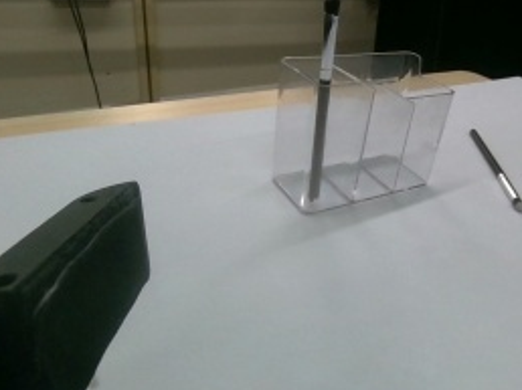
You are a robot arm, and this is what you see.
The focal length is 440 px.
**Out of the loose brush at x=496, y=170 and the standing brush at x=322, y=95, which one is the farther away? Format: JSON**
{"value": "loose brush"}

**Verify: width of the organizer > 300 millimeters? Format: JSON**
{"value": false}

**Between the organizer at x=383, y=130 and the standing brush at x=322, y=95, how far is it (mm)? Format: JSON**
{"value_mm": 64}

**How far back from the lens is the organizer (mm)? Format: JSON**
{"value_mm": 318}

